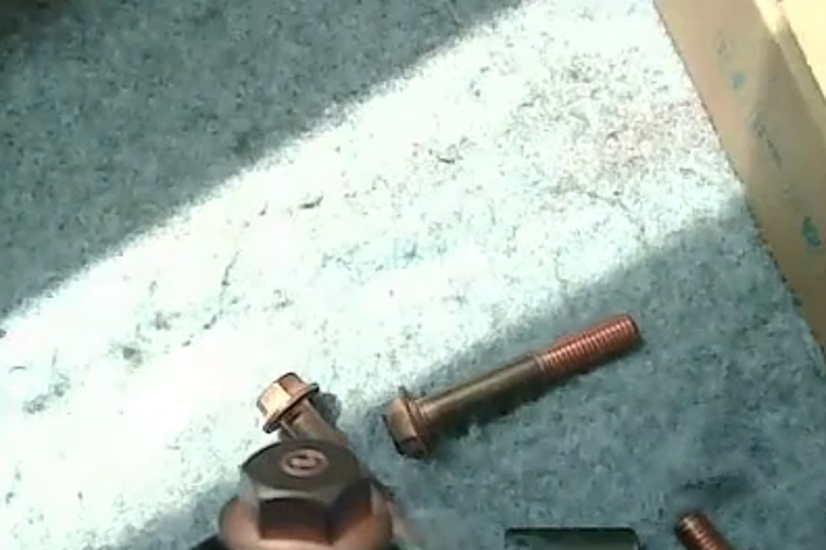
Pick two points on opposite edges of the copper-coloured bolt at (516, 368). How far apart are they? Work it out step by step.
True size ~ 7.2 cm
Opposite edges: (390, 435), (617, 316)
Size in the image = sqrt((617 - 390)**2 + (435 - 316)**2) = 256 px
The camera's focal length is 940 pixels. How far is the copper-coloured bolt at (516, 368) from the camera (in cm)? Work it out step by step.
Depth = focal length * true size / size in the image = 940 * 7.2 / 256 = 26.4 cm
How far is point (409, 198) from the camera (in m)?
0.283
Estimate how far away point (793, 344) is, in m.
0.259
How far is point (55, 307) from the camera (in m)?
0.295
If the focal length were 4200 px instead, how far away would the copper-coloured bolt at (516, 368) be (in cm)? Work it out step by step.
Depth = focal length * true size / size in the image = 4200 * 7.2 / 256 = 118.1 cm
